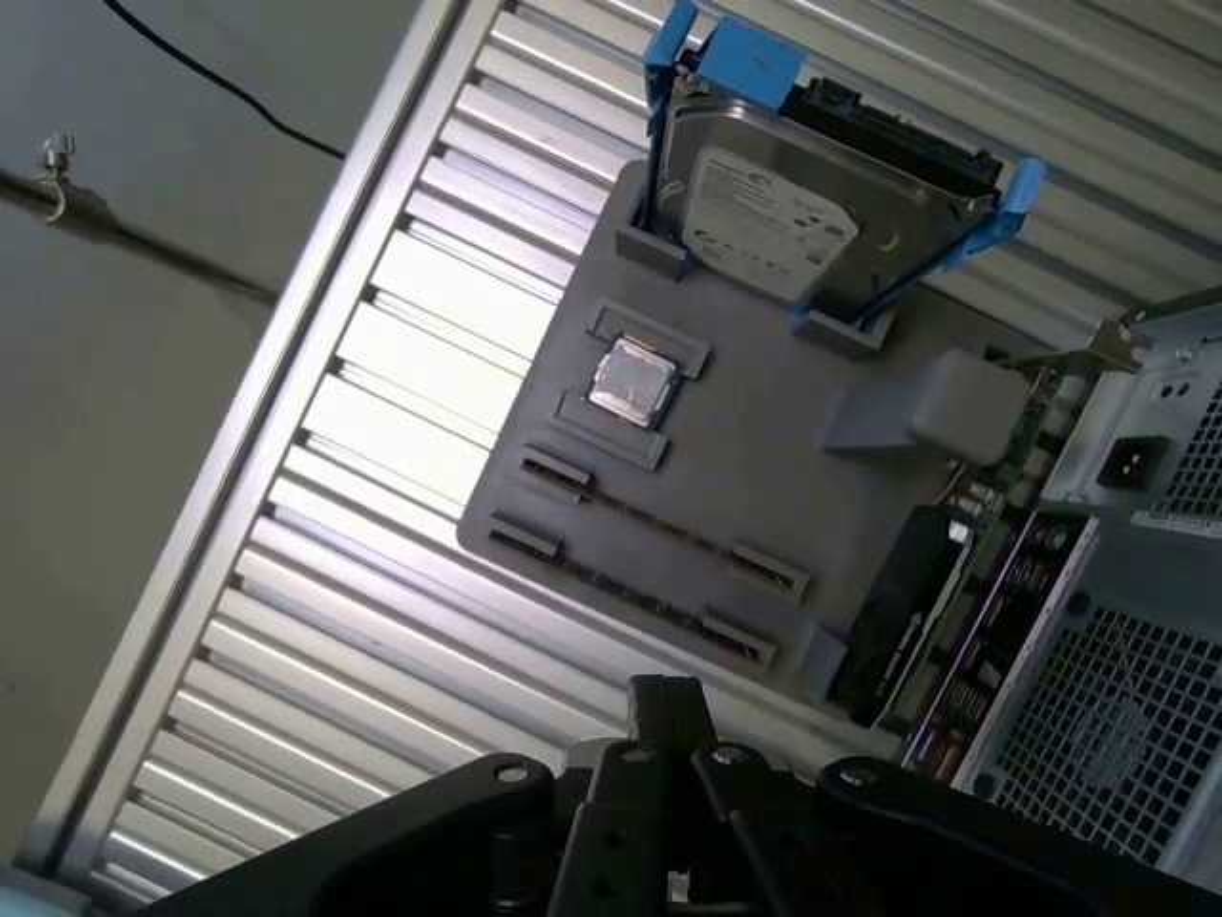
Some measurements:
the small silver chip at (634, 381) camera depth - 13.8 inches
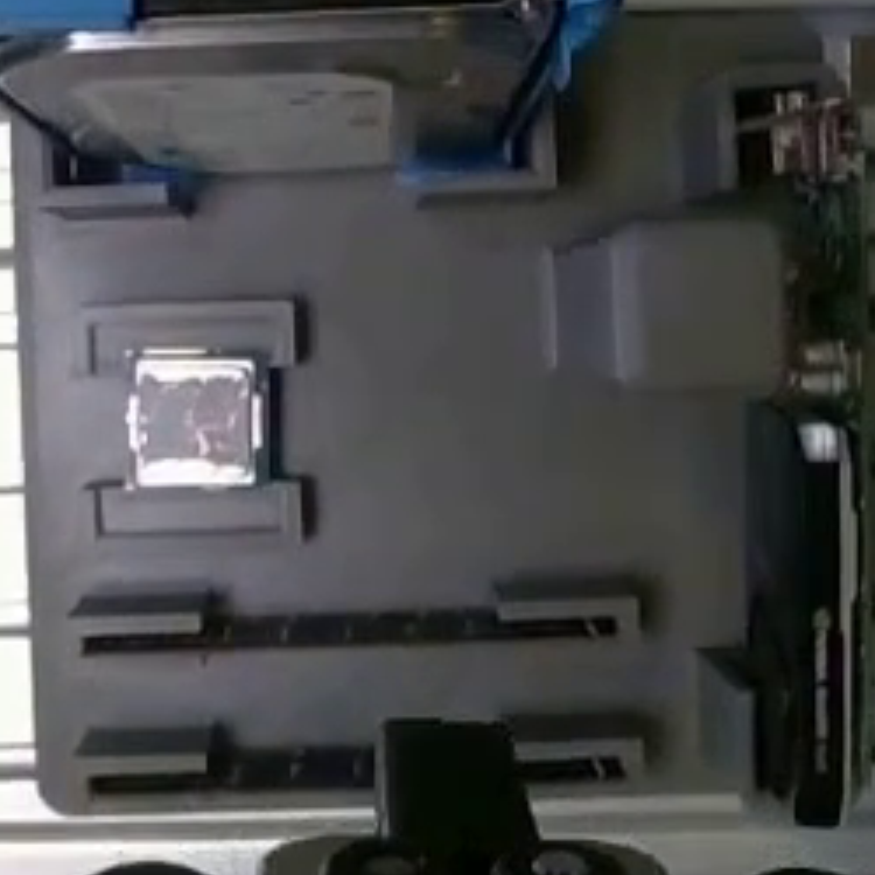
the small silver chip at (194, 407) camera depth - 14.0 inches
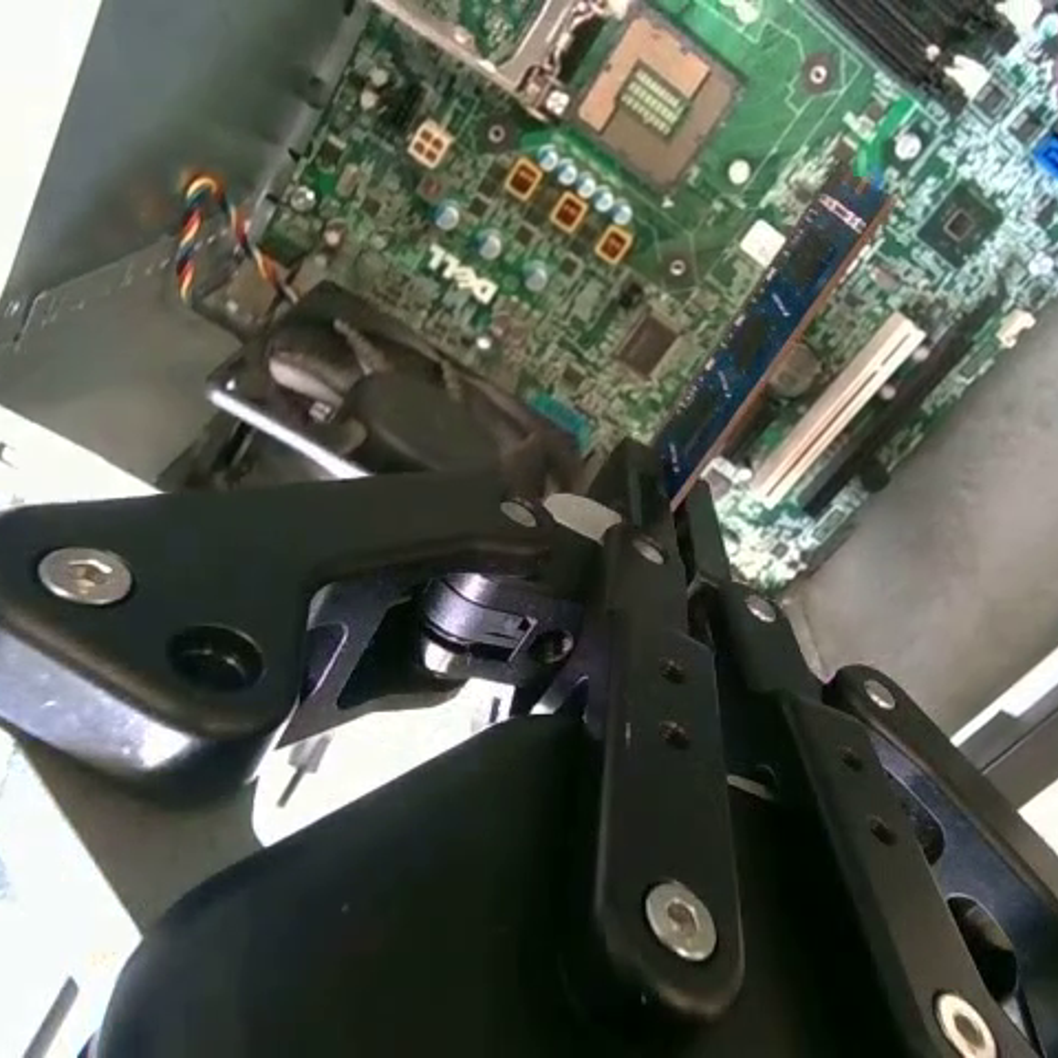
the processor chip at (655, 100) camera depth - 11.1 inches
